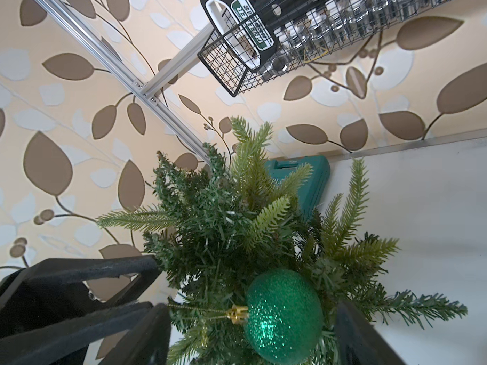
The planar move that aligns the end effector with the glittery green bauble is 1 inch right and 2 inches down.
